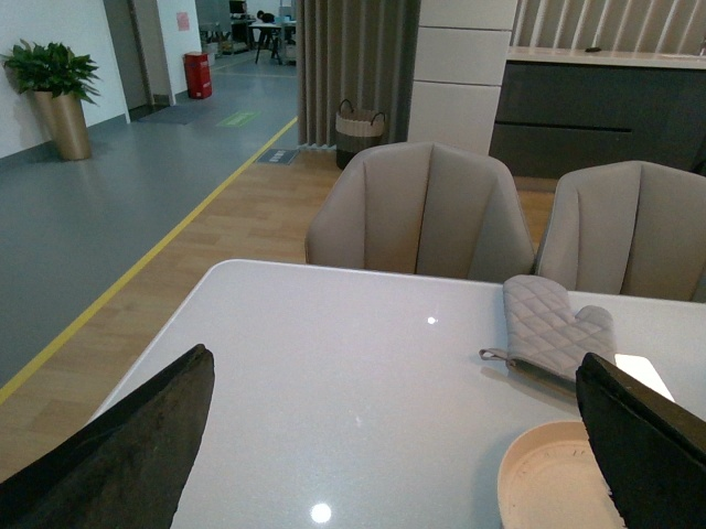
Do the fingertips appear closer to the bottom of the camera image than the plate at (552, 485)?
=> No.
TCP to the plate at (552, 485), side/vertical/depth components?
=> In gripper coordinates, the offset from the fingertips to the plate at (552, 485) is 19.1 centimetres to the right, 33.5 centimetres down and 19.3 centimetres forward.
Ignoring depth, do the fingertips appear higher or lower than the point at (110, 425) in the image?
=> The fingertips are higher in the image.
